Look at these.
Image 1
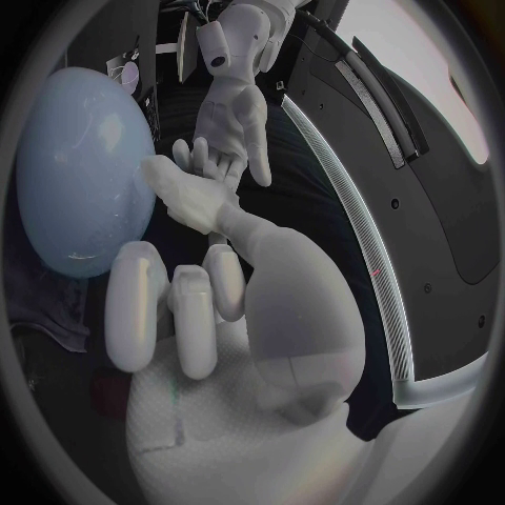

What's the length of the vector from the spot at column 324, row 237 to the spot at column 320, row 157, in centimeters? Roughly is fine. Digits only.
96
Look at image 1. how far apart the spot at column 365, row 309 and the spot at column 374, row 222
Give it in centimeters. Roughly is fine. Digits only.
60
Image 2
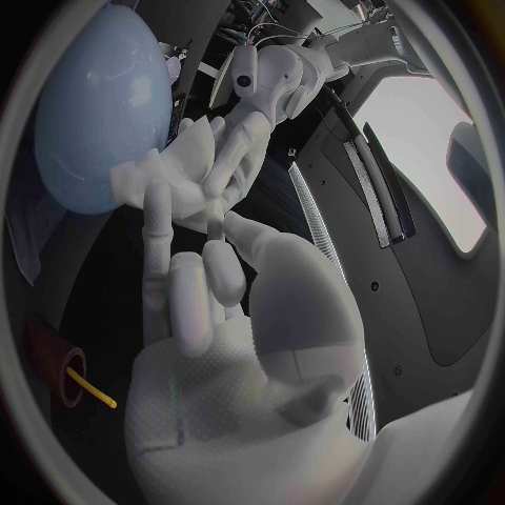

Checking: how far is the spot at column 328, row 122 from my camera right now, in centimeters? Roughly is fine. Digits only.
183
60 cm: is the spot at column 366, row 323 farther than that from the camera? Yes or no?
yes
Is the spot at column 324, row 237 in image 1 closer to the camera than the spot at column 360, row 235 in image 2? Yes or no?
yes
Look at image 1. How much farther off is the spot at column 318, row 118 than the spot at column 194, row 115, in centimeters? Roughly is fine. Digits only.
28
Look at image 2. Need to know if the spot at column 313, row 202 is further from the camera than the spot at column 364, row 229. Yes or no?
yes
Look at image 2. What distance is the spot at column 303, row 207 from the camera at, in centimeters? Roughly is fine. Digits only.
189
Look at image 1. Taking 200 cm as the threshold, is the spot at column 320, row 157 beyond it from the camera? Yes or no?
no
